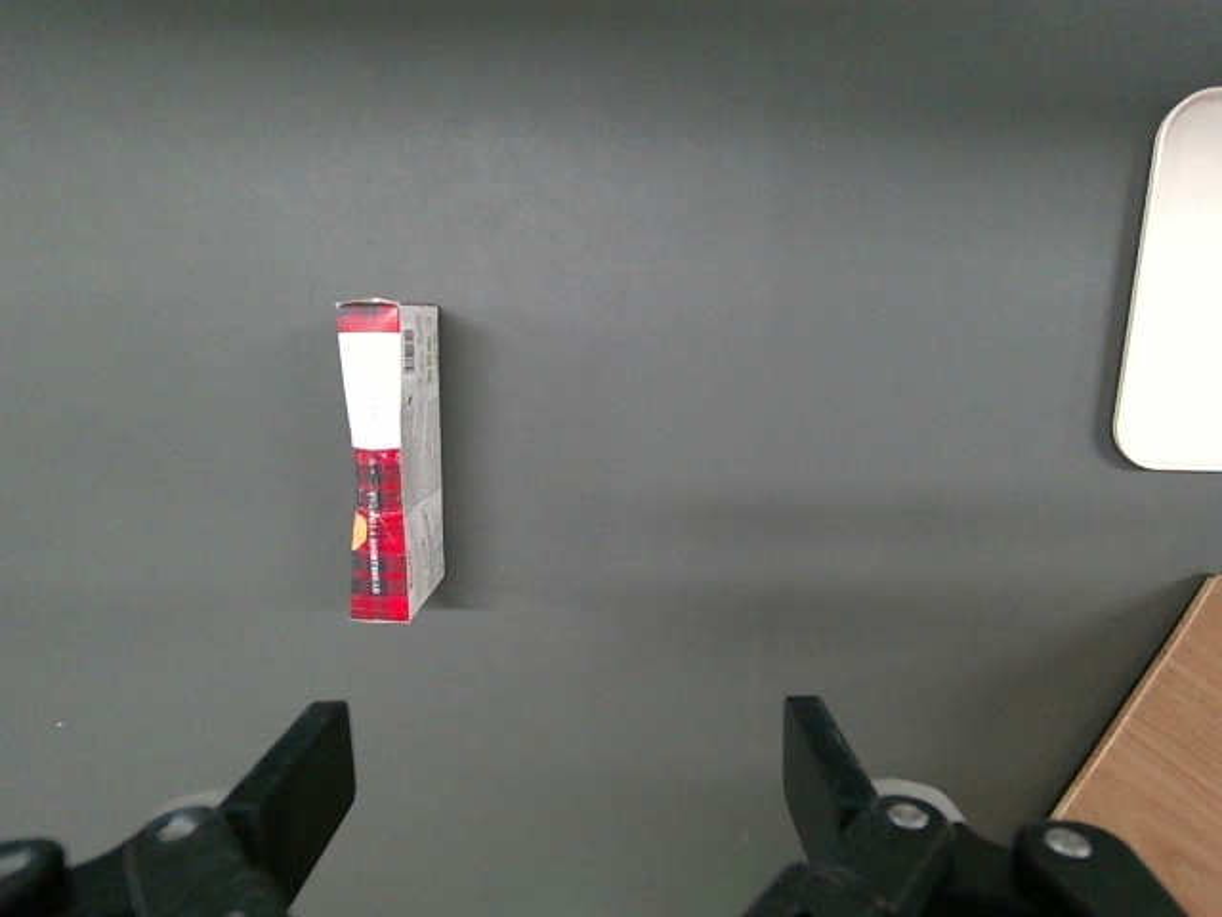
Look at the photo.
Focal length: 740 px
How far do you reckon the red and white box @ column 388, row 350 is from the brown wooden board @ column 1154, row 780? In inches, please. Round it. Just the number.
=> 24
